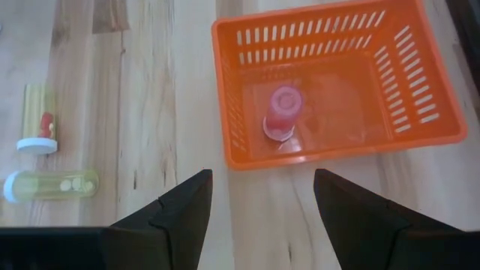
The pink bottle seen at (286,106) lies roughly 0.062 m from the fingertips.
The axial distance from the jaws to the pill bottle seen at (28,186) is 0.076 m.
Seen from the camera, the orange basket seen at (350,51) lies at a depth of 0.221 m.
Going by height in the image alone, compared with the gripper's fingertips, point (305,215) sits lower.
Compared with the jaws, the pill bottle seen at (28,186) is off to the left.
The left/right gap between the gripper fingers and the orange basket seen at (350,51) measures 0.089 m to the right.
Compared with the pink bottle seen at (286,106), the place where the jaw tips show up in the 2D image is lower.
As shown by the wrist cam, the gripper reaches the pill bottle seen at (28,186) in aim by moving down.
